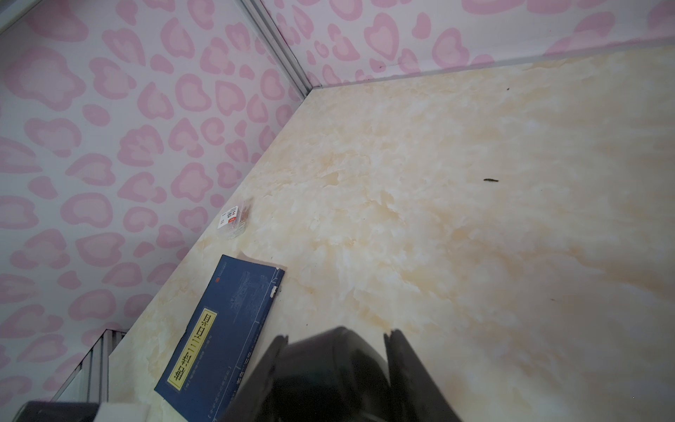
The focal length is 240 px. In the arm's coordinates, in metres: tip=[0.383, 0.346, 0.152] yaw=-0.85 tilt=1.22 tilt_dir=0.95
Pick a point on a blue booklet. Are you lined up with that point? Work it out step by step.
Blue booklet: at (222, 328)
Spot straight below the gripper: (332, 346)
Error right in the picture: about -0.255 m
Error up in the picture: about 0.068 m
Picture right, in the arm's axes = (cos(yaw), sin(yaw)) = (cos(-0.85), sin(-0.85)) = (0.660, -0.751)
Picture up, in the arm's axes = (-sin(yaw), cos(yaw)) = (0.751, 0.660)
Move = error right * picture right + error up * picture up = -0.255 * (0.660, -0.751) + 0.068 * (0.751, 0.660) = (-0.117, 0.236) m
New position = tip + move = (0.383, 0.346) + (-0.117, 0.236) = (0.266, 0.582) m
Distance to move = sqrt((-0.117)^2 + 0.236^2) = 0.263 m
Lined up (within 0.02 m)? 0.263 >= 0.02, so no
